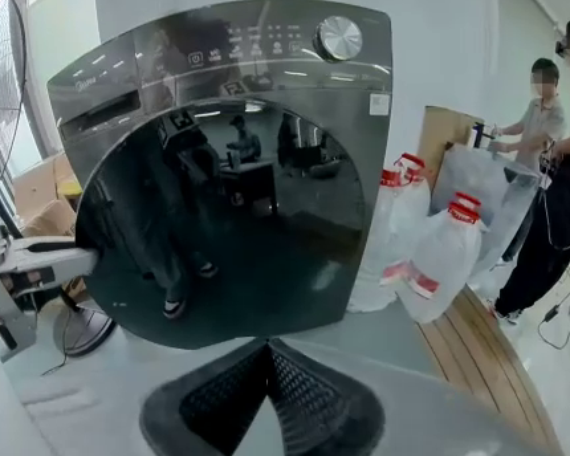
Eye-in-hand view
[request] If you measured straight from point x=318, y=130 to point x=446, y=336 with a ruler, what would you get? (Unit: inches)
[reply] The segment joining point x=318, y=130 and point x=446, y=336 has a length of 38.3 inches.
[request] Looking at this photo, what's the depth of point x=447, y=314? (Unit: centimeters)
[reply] The z-distance from the camera to point x=447, y=314 is 75.7 centimeters.
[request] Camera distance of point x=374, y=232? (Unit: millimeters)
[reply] Point x=374, y=232 is at a depth of 515 millimeters.
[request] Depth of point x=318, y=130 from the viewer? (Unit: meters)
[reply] The range from the camera to point x=318, y=130 is 0.291 meters.
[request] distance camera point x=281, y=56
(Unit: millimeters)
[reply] The distance between the lens and point x=281, y=56 is 226 millimeters.
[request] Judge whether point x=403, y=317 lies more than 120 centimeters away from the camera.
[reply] Nope
